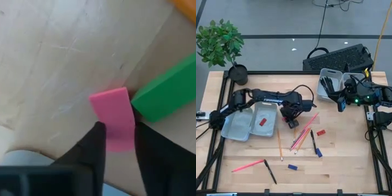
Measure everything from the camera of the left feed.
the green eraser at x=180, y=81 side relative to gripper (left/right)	right
